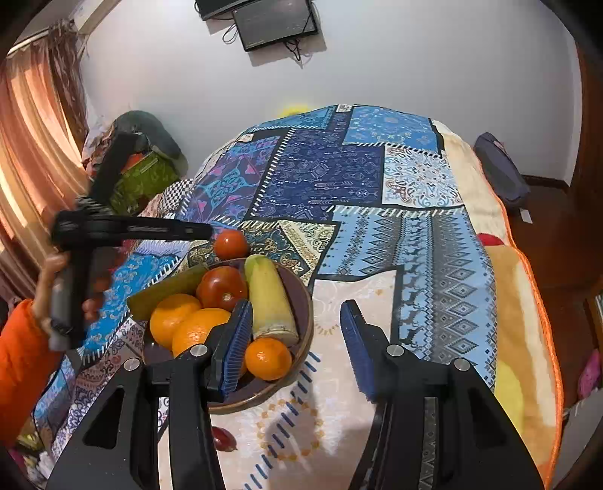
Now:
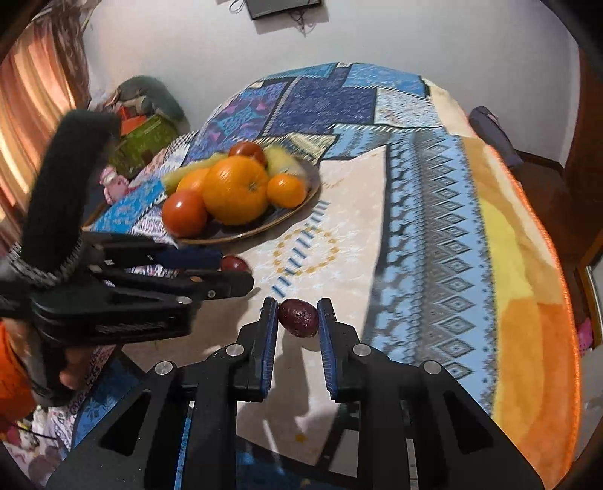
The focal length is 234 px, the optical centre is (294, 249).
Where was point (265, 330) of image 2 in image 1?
on the gripper
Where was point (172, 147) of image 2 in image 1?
[165, 199]
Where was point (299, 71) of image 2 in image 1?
[294, 119]
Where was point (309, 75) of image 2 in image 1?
[304, 125]
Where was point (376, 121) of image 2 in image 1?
[384, 200]
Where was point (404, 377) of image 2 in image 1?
on the gripper
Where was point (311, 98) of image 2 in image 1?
[306, 161]
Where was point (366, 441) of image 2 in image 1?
on the gripper
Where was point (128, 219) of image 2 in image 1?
[113, 312]
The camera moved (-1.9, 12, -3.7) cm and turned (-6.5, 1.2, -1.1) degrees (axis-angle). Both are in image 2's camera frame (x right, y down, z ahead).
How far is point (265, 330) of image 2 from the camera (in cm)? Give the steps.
In image 1: it moves with the camera, so can't triangulate
Estimated depth ≈ 9.3 cm
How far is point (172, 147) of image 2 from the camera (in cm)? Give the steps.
In image 1: (165, 199)
Lens distortion: too large to triangulate
Estimated depth ≈ 88.9 cm
